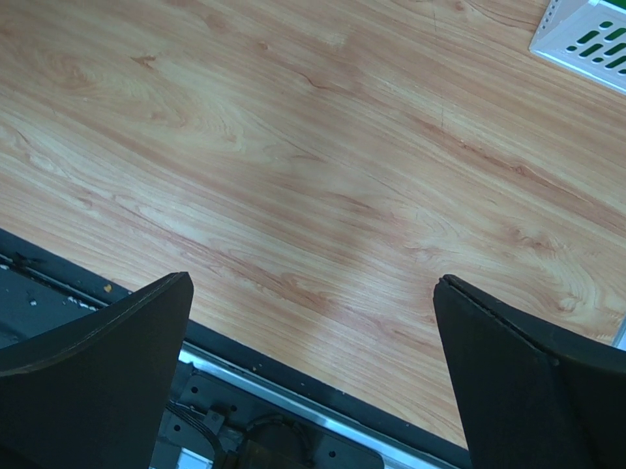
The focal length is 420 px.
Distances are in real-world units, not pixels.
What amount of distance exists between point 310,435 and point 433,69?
0.355 m

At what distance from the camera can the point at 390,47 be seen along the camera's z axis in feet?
1.262

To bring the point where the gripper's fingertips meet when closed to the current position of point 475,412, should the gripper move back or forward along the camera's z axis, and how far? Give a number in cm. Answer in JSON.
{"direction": "back", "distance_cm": 3.9}

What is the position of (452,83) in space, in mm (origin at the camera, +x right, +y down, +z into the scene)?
(129, -139, 384)

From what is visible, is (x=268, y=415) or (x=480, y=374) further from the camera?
(x=268, y=415)

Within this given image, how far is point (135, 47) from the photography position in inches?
15.35

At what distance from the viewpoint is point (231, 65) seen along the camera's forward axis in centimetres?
38.8

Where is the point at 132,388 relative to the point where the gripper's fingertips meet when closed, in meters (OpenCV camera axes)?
(-0.043, 0.021, -0.047)

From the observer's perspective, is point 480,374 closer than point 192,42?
Yes

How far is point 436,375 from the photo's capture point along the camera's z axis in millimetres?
395

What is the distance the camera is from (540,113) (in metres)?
0.384

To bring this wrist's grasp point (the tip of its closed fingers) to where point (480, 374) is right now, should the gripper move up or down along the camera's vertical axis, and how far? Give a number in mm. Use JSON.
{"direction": "down", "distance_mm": 19}

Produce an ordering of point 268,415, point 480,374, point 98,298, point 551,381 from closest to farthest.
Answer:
point 551,381
point 480,374
point 268,415
point 98,298

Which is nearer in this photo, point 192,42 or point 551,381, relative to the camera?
point 551,381

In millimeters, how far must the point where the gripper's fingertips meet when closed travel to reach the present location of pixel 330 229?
244

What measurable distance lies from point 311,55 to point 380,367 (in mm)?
298

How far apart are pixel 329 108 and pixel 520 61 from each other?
7.09 inches

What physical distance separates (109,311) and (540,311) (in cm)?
39.1

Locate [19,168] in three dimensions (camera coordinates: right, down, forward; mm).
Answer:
(-281, -63, 397)

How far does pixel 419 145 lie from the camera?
387 millimetres

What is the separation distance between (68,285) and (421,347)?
1.142 feet

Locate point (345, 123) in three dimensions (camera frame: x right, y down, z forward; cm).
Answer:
(3.0, -10.3, 38.8)

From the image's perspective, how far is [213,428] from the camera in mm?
394

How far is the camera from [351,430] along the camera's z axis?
0.397 m

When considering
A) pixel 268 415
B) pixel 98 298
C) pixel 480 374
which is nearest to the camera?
pixel 480 374

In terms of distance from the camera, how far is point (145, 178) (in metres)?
0.394

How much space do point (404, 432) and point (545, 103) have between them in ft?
1.108
